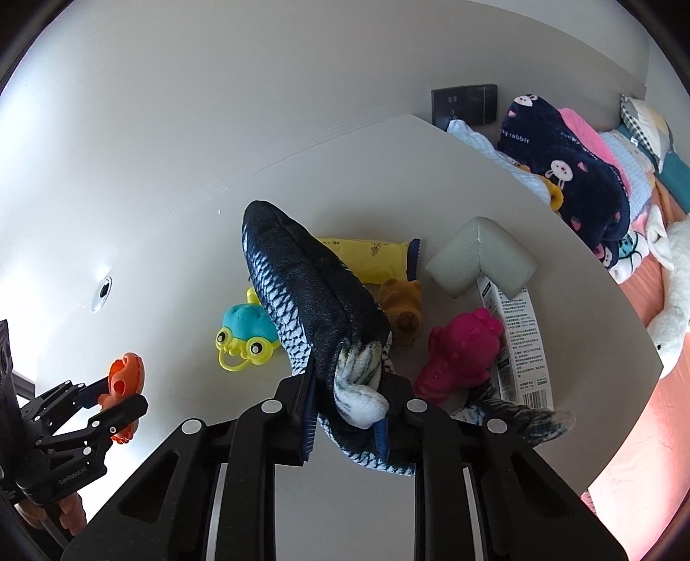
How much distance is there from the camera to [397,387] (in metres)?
0.09

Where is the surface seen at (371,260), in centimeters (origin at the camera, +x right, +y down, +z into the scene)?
(2.0, -2.2, 19.6)

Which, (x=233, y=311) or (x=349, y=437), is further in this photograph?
(x=233, y=311)

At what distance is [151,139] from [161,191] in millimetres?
79

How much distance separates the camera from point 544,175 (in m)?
0.32

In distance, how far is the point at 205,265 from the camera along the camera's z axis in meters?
0.26

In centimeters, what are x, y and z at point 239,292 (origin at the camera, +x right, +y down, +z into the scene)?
(-9.7, 0.2, 23.2)

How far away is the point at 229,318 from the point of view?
0.19 meters

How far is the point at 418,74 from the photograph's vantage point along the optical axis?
29.4cm

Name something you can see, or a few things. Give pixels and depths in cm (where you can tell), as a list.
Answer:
- bed (638,431)
- grey table (345,172): 29.1 cm
- white plush goose (672,276)

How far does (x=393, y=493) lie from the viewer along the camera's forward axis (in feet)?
0.43

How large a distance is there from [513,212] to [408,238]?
0.12m

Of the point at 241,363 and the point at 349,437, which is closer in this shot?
the point at 349,437

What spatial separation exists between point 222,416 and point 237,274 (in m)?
0.13

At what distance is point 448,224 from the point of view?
0.23m

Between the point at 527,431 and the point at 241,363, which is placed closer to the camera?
the point at 527,431

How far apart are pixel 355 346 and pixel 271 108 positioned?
0.32m

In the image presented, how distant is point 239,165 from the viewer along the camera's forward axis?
314 millimetres
